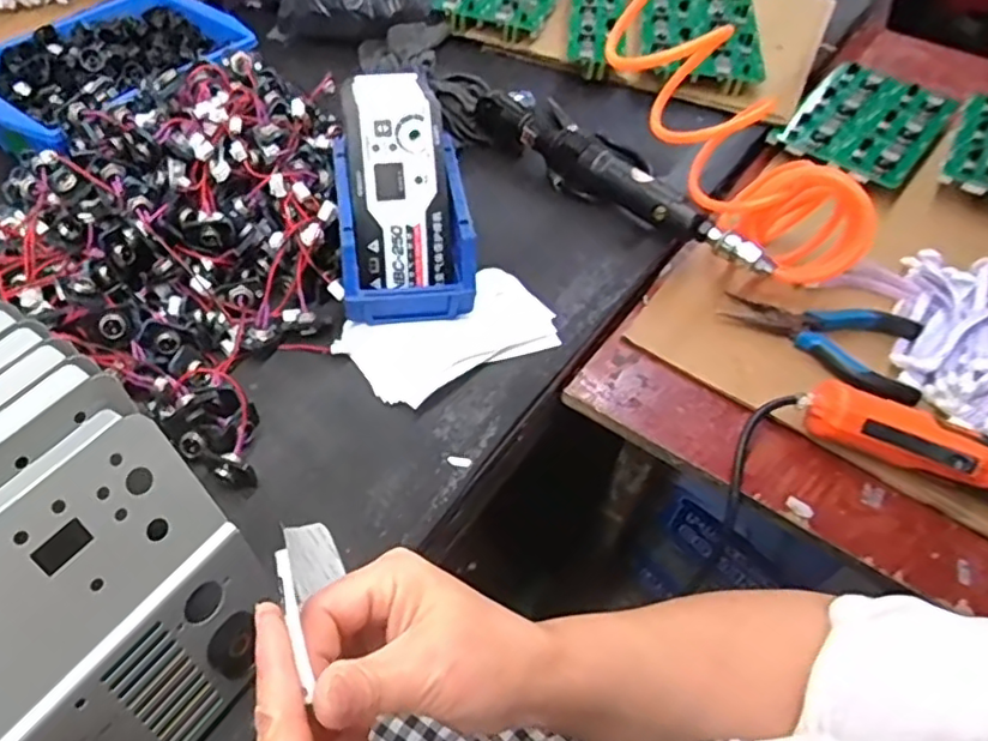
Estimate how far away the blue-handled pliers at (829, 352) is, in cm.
58.4
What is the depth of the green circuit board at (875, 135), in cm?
77.6
